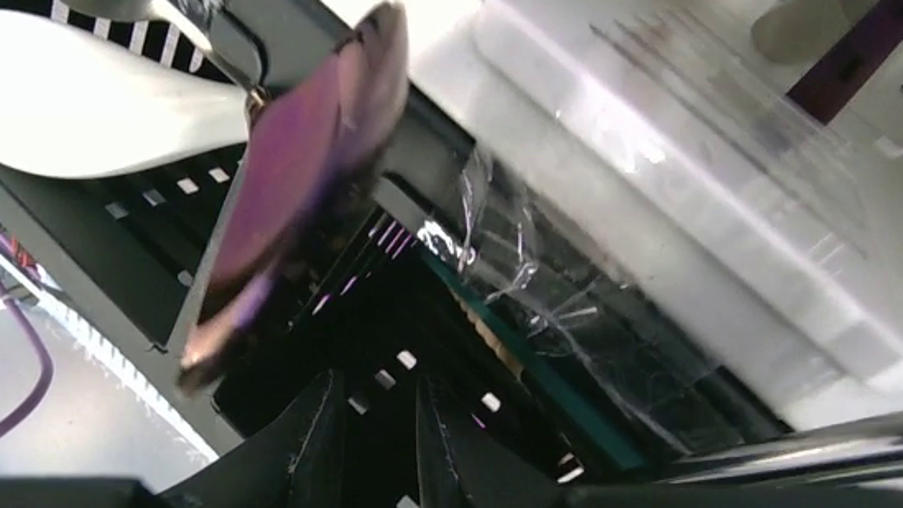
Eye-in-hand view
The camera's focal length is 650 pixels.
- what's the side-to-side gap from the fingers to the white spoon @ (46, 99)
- 7.6 cm left
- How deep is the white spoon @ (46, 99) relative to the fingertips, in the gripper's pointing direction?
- About 4.8 cm
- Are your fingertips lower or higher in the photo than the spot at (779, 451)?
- Higher
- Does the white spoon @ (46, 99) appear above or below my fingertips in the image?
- Above
